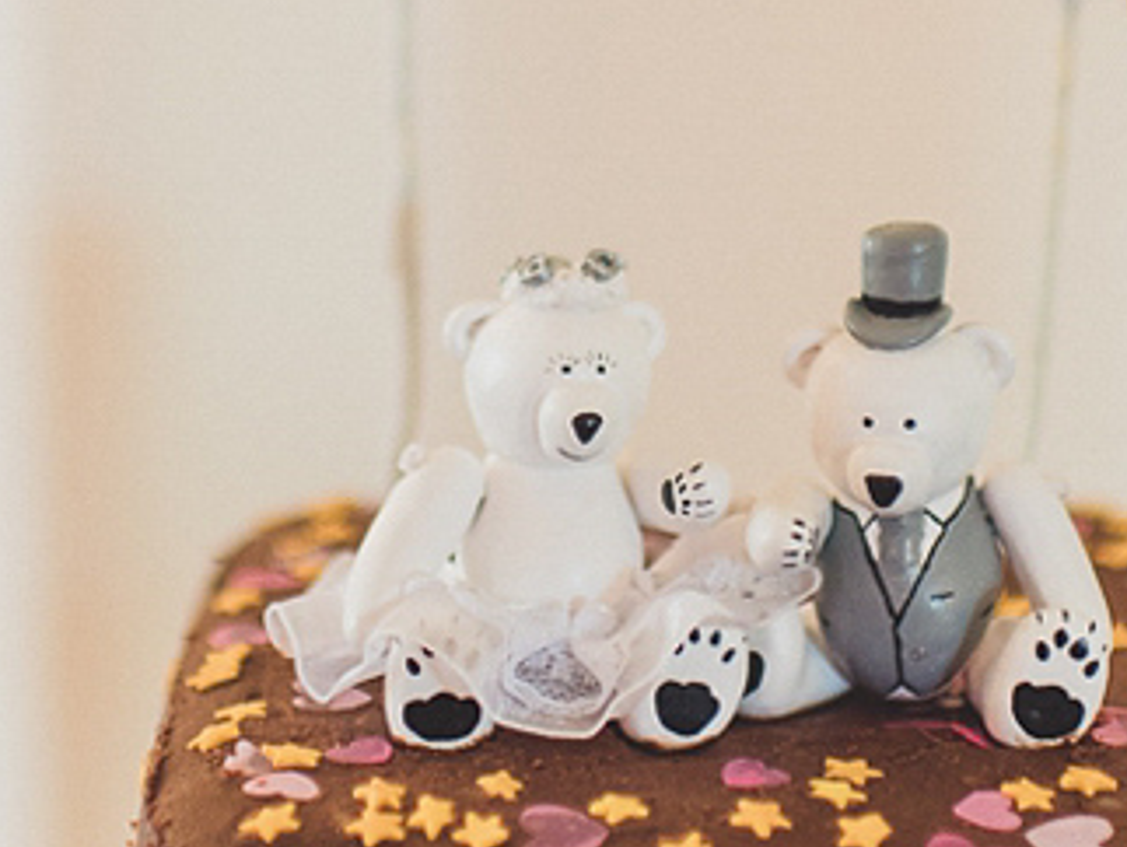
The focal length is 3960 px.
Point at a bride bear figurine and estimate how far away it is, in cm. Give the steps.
Position in the image: (547, 547)
Edge pixels: (491, 729), (617, 260)
Size in pixels = √((617 - 491)² + (729 - 260)²) = 486 px
Real size ≈ 6.0 cm
Distance = focal length × real size / size in pixels = 3960 × 6.0 / 486 = 48.9 cm
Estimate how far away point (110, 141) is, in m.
0.628
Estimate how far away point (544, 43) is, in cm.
63.6
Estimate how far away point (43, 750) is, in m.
0.641
